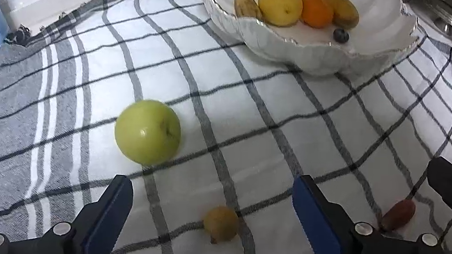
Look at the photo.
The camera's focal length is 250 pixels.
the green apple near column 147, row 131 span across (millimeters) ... 48
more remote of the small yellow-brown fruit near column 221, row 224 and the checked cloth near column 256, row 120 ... checked cloth
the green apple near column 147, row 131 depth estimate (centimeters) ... 16.4
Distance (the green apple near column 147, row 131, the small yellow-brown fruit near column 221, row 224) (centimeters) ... 7.6
